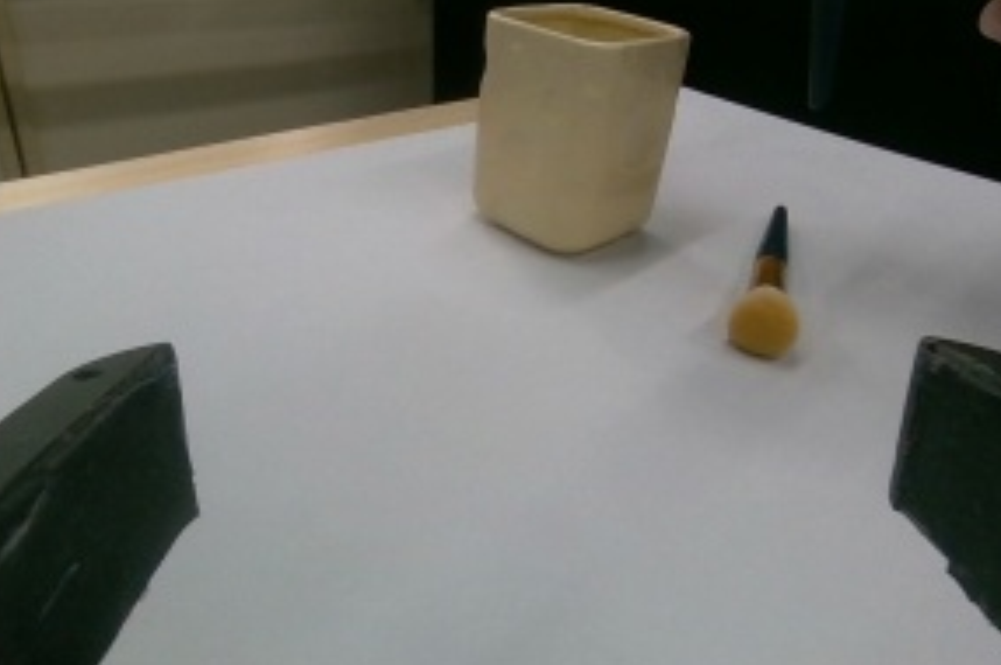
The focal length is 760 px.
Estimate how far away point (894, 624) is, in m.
0.214
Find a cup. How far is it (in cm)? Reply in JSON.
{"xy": [586, 64], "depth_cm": 33.8}
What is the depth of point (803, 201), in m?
0.487
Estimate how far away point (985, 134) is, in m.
0.815
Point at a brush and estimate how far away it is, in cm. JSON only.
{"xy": [761, 320], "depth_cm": 31.9}
